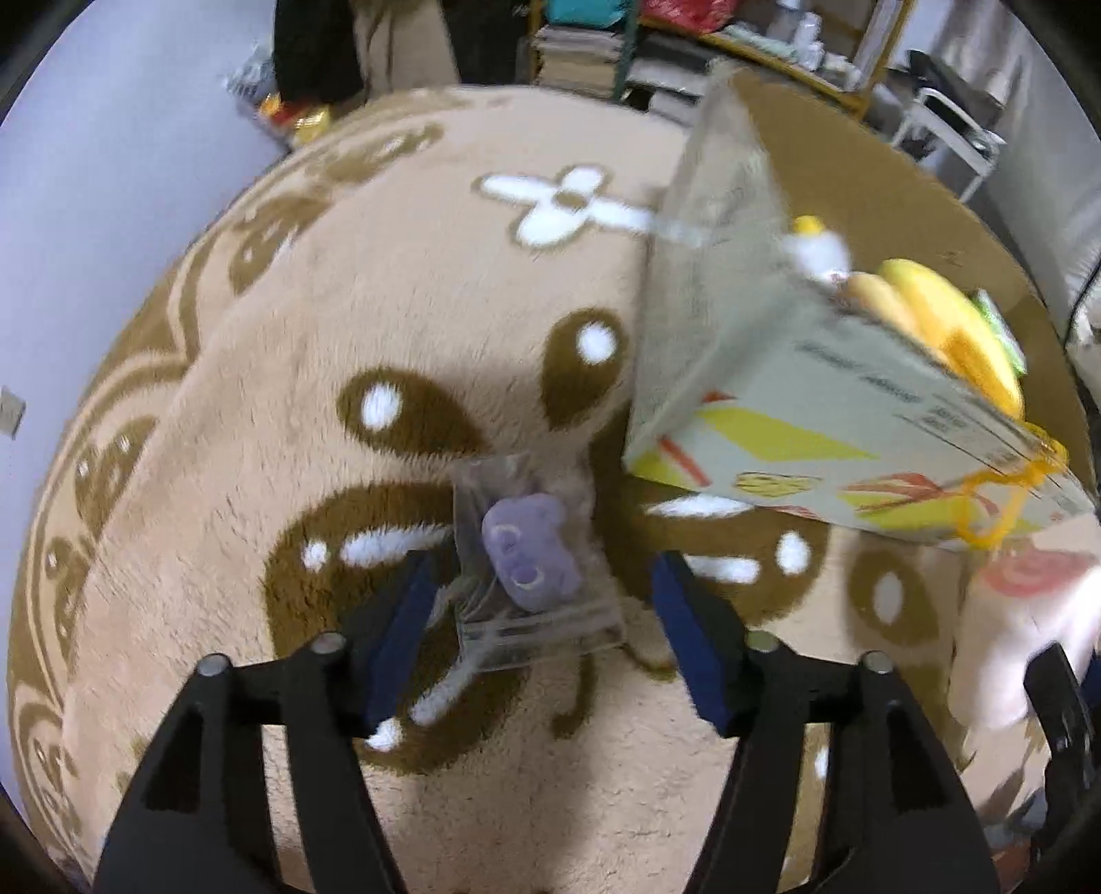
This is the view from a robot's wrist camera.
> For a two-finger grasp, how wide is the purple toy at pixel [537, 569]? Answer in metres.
0.026 m.
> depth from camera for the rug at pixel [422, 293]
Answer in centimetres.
18.1 cm.
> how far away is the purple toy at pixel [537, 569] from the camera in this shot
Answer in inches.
5.6 in.
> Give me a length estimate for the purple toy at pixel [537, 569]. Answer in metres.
0.042 m.
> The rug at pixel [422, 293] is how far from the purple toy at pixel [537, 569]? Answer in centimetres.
13.1 cm.
